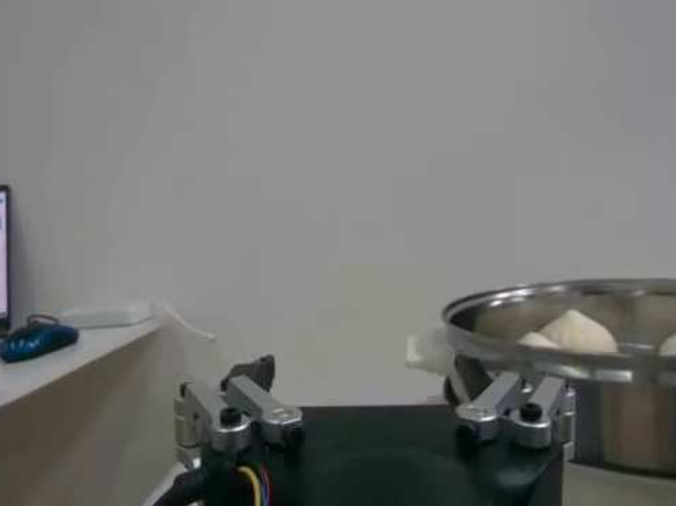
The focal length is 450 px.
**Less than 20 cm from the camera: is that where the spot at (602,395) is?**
No

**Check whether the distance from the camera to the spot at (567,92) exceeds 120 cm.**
No

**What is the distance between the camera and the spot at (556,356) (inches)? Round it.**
11 in

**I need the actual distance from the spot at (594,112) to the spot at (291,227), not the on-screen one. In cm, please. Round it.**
48 cm

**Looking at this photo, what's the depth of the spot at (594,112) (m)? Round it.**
0.65 m

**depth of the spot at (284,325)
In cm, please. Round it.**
73 cm

